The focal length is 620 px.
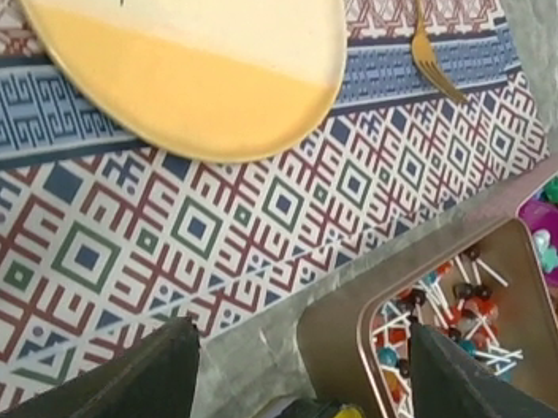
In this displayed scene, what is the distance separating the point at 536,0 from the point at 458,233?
0.32 metres

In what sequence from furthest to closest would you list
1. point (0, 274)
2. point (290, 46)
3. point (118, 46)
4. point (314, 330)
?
point (290, 46)
point (314, 330)
point (118, 46)
point (0, 274)

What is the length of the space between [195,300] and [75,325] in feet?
0.21

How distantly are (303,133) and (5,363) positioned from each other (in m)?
0.20

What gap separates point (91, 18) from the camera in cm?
31.2

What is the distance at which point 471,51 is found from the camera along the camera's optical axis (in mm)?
522

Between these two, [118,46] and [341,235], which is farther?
[341,235]

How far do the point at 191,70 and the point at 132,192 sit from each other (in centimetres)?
7.5

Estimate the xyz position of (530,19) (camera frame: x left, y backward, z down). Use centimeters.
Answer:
(-24.2, -59.4, -18.2)

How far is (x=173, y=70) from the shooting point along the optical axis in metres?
0.34

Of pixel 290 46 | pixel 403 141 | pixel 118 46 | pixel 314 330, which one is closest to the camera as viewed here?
pixel 118 46

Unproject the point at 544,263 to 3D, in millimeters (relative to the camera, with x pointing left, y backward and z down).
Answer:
(-220, -496, 45)

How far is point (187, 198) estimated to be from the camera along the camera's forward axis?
1.098ft

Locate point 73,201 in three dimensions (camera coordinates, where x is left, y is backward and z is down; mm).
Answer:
(95, -297, -3)

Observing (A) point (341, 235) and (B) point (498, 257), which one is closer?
(A) point (341, 235)

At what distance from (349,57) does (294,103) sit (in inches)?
2.86

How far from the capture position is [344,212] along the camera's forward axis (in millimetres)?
402

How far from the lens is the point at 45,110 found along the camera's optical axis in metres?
0.30

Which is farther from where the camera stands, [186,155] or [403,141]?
[403,141]

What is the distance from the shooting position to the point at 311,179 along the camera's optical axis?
0.39 meters

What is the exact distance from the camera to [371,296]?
340mm

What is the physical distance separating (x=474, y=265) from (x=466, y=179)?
0.231 feet

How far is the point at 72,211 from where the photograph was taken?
29.6 cm
